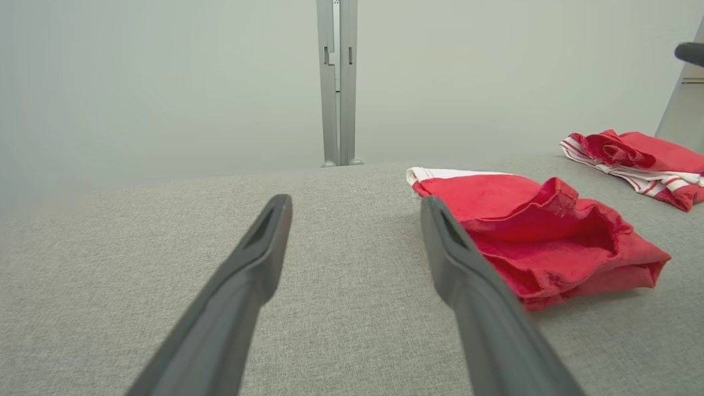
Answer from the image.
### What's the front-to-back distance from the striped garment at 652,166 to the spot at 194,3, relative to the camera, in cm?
Estimated 18.5 centimeters.

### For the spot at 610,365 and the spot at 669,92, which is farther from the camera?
It's the spot at 669,92.

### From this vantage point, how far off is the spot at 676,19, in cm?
Looks like 79.7 centimeters.

